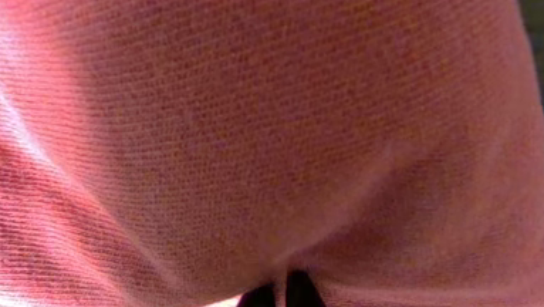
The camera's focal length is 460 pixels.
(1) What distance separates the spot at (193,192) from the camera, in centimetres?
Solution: 9.3
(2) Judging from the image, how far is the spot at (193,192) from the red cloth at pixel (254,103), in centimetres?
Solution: 2.3
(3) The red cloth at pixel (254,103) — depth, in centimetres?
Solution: 8.6
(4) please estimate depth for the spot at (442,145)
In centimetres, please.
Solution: 8.8
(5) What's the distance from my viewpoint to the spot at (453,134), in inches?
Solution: 3.4
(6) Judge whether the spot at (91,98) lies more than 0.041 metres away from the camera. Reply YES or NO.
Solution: YES
